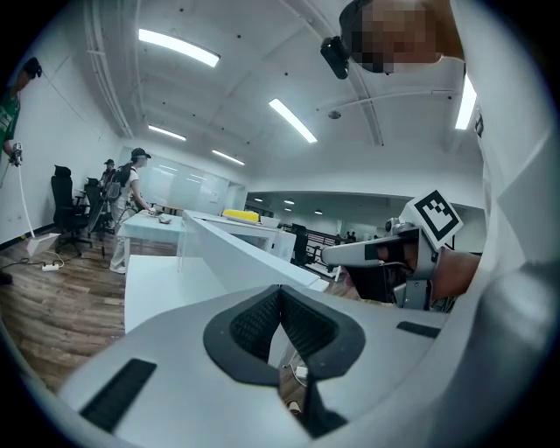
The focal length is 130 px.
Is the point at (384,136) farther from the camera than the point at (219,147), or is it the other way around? the point at (219,147)
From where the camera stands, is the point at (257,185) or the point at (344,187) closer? the point at (344,187)
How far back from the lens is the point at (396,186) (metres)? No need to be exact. about 2.2 m
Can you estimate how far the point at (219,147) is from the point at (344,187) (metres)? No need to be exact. about 5.0 m
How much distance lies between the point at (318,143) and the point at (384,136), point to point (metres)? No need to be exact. about 1.9 m
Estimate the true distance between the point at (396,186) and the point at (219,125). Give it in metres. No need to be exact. about 5.4 m
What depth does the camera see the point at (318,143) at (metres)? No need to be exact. about 3.6 m
